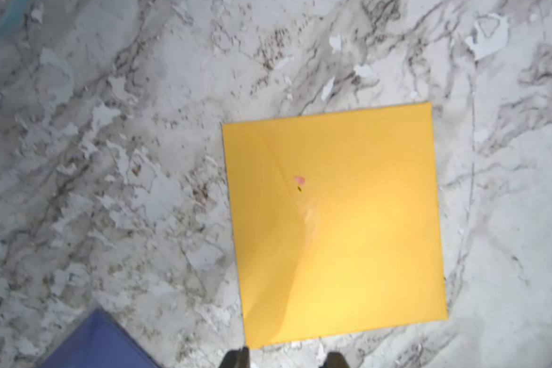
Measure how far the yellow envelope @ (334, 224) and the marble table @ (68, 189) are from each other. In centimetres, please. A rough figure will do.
14 centimetres.
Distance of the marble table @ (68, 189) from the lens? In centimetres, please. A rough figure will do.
16 centimetres.
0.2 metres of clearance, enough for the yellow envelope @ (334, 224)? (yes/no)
Yes.
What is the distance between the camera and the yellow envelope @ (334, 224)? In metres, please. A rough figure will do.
0.17 metres.
